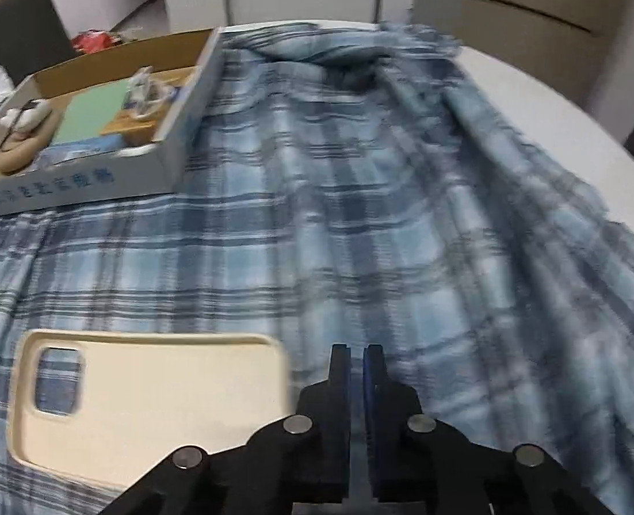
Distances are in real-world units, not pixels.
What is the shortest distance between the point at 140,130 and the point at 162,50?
0.136 m

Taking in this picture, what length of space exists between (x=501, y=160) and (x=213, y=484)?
0.602 ft

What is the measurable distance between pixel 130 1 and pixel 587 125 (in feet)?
13.217

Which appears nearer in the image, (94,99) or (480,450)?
(480,450)

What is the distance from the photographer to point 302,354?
0.488 feet

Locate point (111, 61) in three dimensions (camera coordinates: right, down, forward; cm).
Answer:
(-21.5, -19.9, 27.6)

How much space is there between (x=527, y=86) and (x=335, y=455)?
41.2 centimetres

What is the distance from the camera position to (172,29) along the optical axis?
1116mm

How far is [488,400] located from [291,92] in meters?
0.246

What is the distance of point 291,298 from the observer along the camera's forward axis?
0.540 feet

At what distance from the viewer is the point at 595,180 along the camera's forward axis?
0.752 feet

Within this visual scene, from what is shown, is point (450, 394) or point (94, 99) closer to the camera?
point (450, 394)

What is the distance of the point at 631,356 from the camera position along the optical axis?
5.54 inches

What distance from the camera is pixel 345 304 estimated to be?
158mm

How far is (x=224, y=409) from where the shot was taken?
133 millimetres

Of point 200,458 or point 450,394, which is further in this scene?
point 450,394

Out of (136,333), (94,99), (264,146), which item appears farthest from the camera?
(94,99)

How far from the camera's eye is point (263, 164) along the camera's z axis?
21.6cm

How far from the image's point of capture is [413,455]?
69 millimetres

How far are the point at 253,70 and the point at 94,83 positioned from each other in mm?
187

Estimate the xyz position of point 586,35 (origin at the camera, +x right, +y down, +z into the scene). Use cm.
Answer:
(78.5, -68.2, 66.6)

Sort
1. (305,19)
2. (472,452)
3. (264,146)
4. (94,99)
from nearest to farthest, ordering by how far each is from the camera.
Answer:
(472,452) → (264,146) → (94,99) → (305,19)

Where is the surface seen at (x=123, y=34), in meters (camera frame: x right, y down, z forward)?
(-1.655, -1.842, 2.187)
